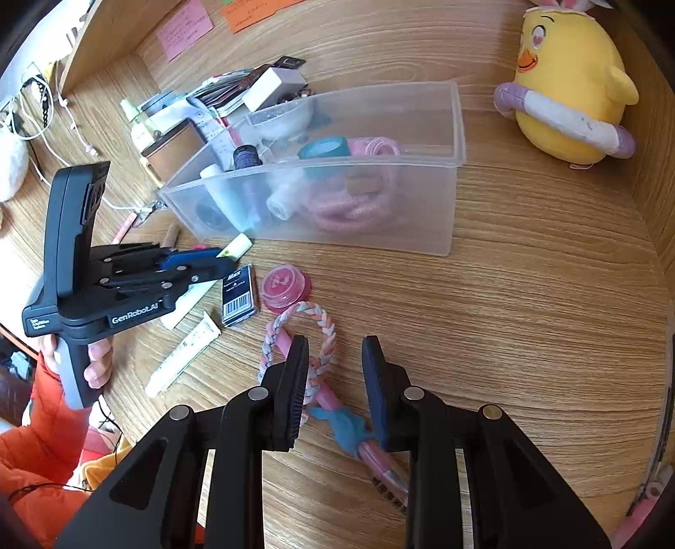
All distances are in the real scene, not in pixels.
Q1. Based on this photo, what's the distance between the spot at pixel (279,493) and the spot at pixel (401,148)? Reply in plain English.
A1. The segment joining the spot at pixel (279,493) and the spot at pixel (401,148) has a length of 30.8cm.

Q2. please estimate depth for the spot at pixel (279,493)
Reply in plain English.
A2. Looking through the camera, the spot at pixel (279,493) is about 10.2cm away.

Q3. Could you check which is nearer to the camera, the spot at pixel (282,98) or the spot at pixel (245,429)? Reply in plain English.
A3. Comparing the spot at pixel (282,98) with the spot at pixel (245,429), the nearer to the camera is the spot at pixel (245,429).

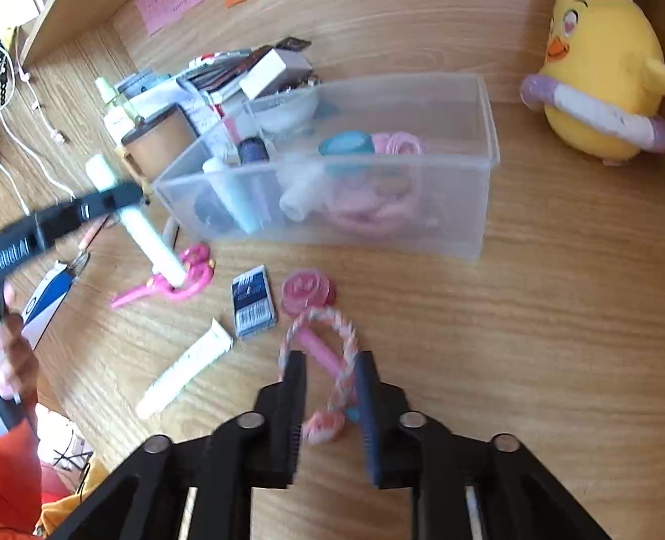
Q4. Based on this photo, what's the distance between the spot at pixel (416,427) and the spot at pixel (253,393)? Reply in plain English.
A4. The segment joining the spot at pixel (416,427) and the spot at pixel (253,393) has a length of 11.8cm.

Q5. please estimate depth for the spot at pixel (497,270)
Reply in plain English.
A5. Looking through the camera, the spot at pixel (497,270) is about 16.9cm away.

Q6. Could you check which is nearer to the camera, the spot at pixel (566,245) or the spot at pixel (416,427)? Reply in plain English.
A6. Comparing the spot at pixel (566,245) with the spot at pixel (416,427), the nearer to the camera is the spot at pixel (416,427).

